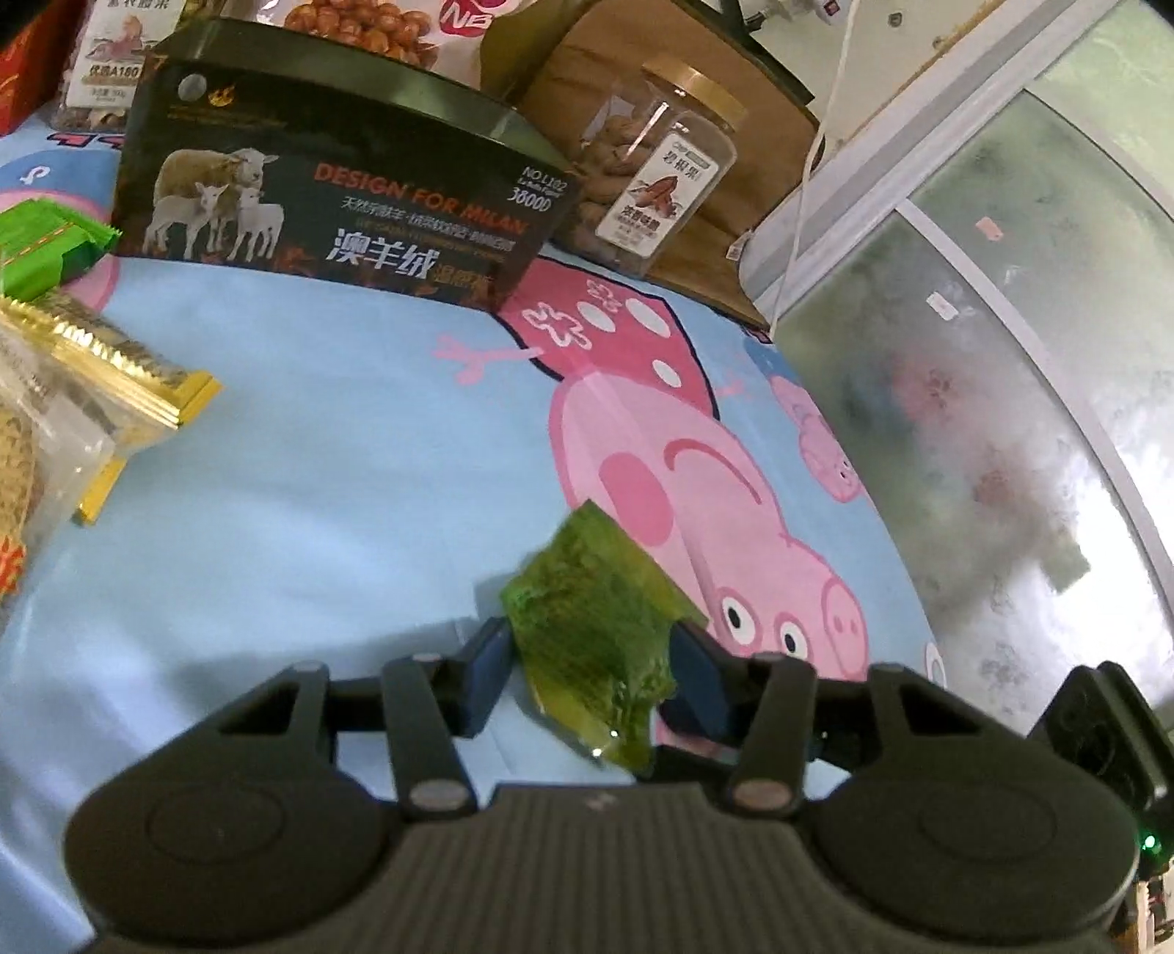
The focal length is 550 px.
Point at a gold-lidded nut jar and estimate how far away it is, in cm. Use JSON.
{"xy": [658, 147], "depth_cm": 31.0}
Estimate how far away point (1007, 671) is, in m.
0.44
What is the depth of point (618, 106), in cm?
32.5
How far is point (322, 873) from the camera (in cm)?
4.3
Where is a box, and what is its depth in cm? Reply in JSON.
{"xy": [275, 150], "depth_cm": 13.7}
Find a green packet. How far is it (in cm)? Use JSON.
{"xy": [593, 610], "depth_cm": 15.7}
